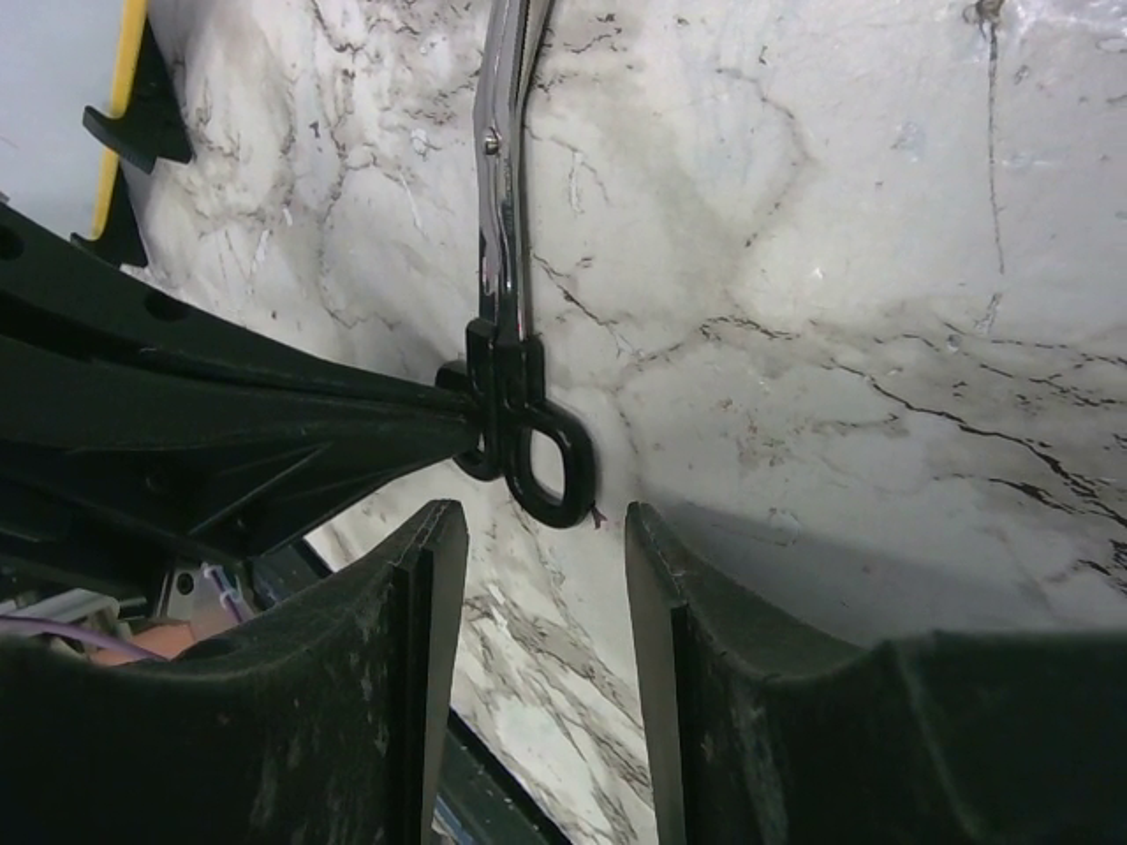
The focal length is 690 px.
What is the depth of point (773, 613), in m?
0.09
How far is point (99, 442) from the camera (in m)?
0.14
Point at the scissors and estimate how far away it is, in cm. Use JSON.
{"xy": [499, 374], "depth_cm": 17.1}
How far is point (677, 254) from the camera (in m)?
0.13
